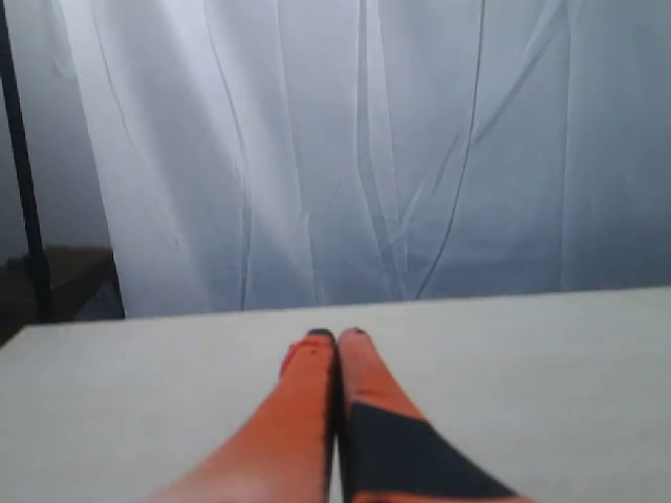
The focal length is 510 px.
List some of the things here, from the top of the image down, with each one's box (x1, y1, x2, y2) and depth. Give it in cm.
white curtain: [52, 0, 671, 315]; 79.7 cm
black metal pole: [0, 0, 53, 323]; 82.2 cm

